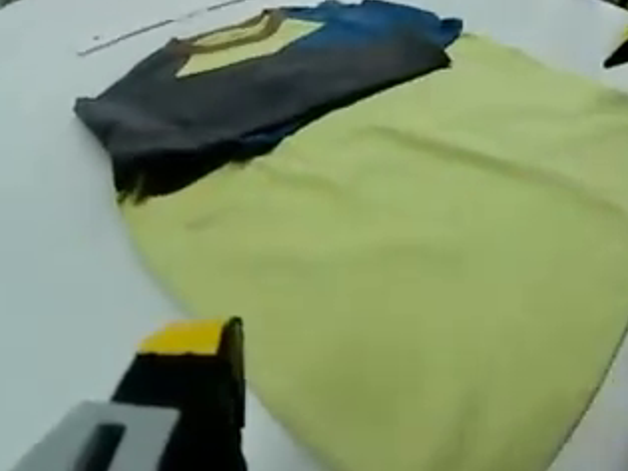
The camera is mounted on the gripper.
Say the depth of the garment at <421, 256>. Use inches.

7.9

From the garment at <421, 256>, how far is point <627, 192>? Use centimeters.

14.6

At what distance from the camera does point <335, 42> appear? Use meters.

0.366

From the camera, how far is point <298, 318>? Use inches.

7.3

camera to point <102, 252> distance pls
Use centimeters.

21.8

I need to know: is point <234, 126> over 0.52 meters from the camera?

no

